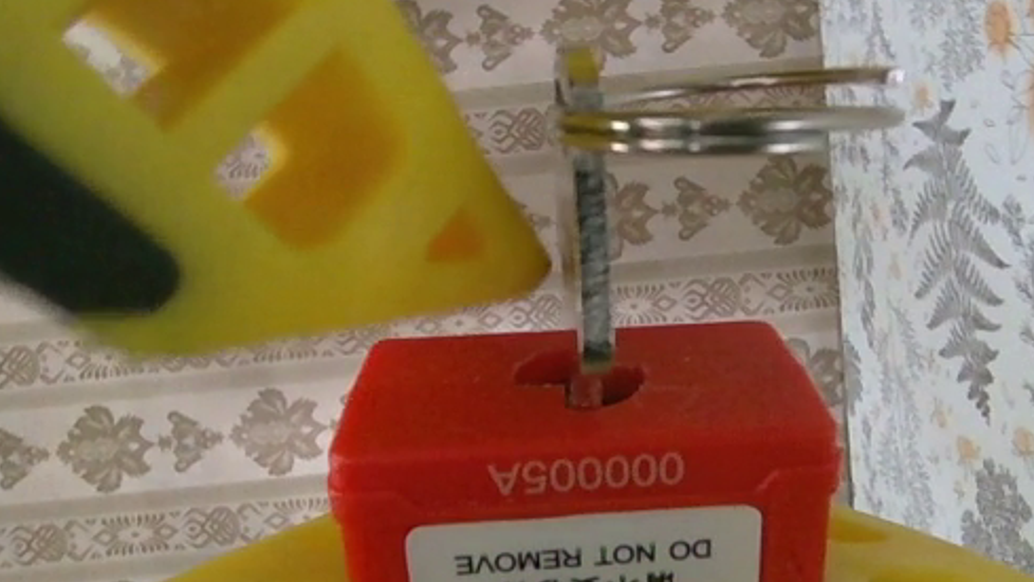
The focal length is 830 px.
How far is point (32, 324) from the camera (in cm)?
63.3
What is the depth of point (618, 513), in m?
0.06
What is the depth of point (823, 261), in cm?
63.3
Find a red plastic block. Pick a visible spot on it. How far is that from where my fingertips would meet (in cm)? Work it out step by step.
Where the fingertips would meet: at (587, 542), depth ≈ 9.4 cm
Red plastic block: at (576, 578), depth ≈ 6.3 cm
Ahead = object depth - fingertip depth = 6.3 - 9.4 = -3.1 cm
Right of the fingertips ≈ -0.1 cm
Down from the fingertips ≈ -0.8 cm
Total distance = √(ahead² + right² + down²) = √((-3.1)² + (-0.1)² + (-0.8)²) = 3.2 cm
